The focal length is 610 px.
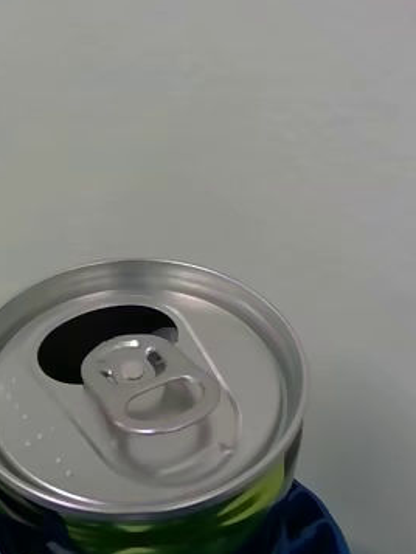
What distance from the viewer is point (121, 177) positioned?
7.82 inches

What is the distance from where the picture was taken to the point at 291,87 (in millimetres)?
168

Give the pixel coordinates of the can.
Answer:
(135, 492)

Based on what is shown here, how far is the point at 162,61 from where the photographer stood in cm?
17.7

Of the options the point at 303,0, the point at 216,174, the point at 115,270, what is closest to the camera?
the point at 115,270

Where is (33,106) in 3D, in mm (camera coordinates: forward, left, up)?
(198, 58, 56)

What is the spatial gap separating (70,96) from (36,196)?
0.132ft

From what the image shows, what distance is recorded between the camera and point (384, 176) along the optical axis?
0.559 feet

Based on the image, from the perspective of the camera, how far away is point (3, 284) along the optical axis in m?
0.240

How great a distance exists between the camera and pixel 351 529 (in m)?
0.232

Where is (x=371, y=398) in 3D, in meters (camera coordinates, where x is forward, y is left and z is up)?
(0.203, -0.052, -0.039)

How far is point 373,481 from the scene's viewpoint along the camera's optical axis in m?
0.218

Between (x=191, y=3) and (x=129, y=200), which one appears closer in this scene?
(x=191, y=3)

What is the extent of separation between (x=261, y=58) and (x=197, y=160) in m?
0.035

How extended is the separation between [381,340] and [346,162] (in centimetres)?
5.7

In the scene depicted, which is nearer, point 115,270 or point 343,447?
point 115,270

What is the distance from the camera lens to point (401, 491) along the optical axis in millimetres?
216

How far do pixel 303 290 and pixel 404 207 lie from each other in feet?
0.130
